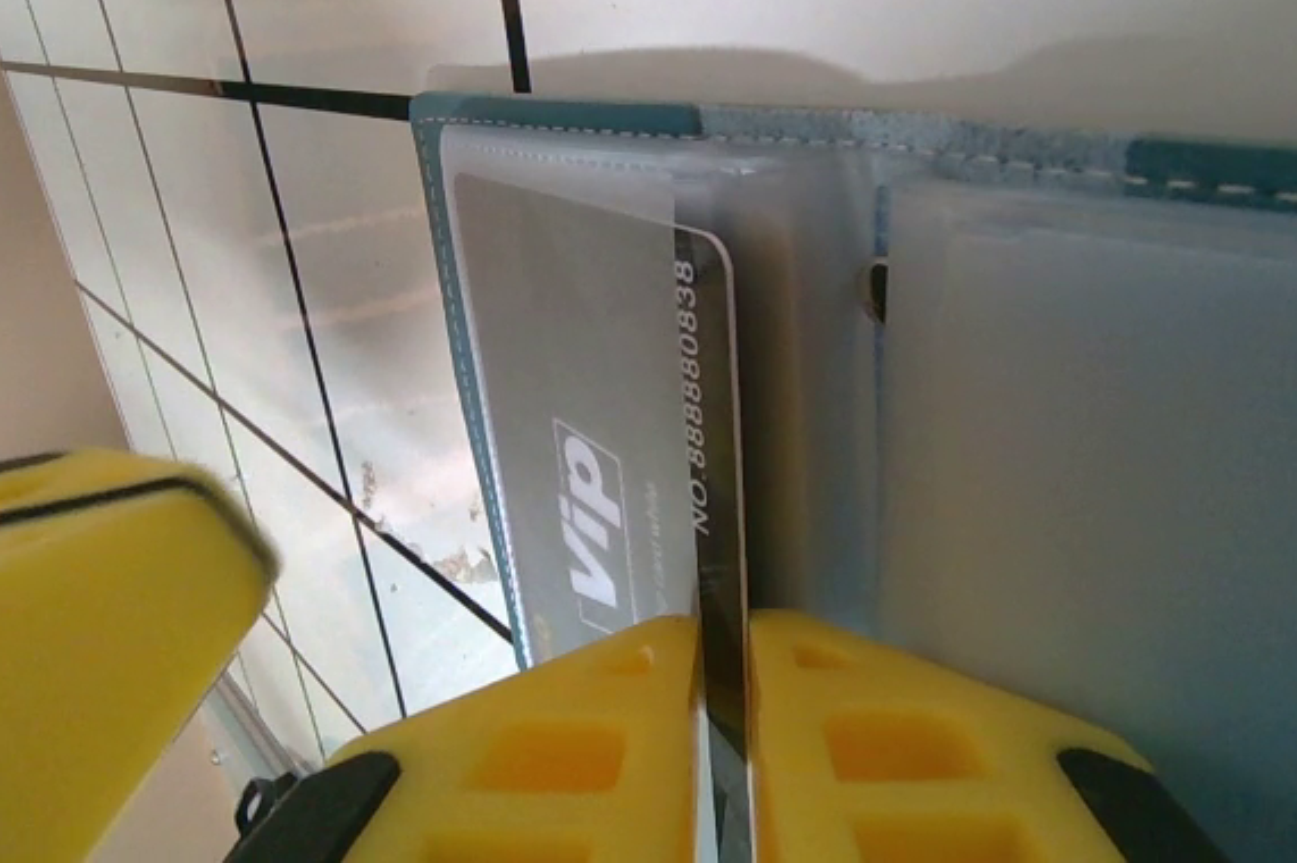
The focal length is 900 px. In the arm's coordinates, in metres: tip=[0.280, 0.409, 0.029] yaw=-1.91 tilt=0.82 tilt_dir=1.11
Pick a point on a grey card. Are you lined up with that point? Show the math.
Grey card: at (582, 387)
Going straight down, the gripper lands at: (725, 658)
Gap right in the image ~ -0.021 m
Gap up in the image ~ 0.024 m
Image right, in the arm's axes = (cos(yaw), sin(yaw)) = (cos(-1.91), sin(-1.91)) = (-0.333, -0.943)
Image up, in the arm's axes = (-sin(yaw), cos(yaw)) = (0.943, -0.333)
Move = gap right * image right + gap up * image up = -0.021 * (-0.333, -0.943) + 0.024 * (0.943, -0.333) = (0.030, 0.012) m
Goal = tip + move = (0.280, 0.409) + (0.030, 0.012) = (0.310, 0.421) m
Distance to move = sqrt(0.030**2 + 0.012**2) = 0.032 m
Lined up (within 0.02 m)? 0.032 >= 0.02, so no
